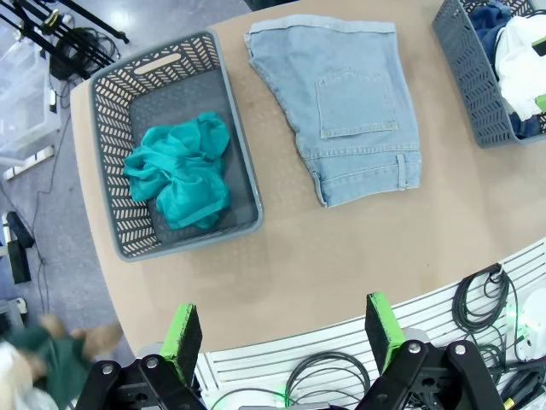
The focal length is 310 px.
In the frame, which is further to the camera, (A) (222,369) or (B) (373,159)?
(A) (222,369)

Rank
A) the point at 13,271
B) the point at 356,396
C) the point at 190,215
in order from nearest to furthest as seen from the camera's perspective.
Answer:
the point at 190,215
the point at 356,396
the point at 13,271

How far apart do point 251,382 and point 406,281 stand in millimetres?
448

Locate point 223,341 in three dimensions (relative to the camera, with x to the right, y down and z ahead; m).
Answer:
(-0.090, 0.248, 0.528)

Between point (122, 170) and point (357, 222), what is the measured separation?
1.323 feet

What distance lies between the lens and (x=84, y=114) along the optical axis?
0.54 m

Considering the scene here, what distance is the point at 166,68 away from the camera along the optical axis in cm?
46.5

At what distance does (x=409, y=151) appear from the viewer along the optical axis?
0.47m

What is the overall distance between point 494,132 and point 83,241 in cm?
174.0

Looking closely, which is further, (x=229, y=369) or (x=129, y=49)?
(x=129, y=49)

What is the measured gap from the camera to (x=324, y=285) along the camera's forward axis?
0.51 m

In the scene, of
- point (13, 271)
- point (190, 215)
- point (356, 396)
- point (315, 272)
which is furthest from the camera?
point (13, 271)

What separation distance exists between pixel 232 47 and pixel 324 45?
170 millimetres

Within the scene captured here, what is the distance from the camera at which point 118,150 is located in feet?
1.52

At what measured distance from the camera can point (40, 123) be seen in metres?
1.46

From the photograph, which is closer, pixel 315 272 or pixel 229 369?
pixel 315 272

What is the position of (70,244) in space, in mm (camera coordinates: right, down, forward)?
(-1107, 210, 1436)

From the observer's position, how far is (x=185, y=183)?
1.334ft

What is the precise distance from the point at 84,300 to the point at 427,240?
65.90 inches

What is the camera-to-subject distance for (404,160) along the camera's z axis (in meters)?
0.47

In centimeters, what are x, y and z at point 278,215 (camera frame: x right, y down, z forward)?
(1.1, 1.5, 51.7)

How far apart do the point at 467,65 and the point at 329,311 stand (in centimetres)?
50.5

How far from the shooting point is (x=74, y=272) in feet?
4.70
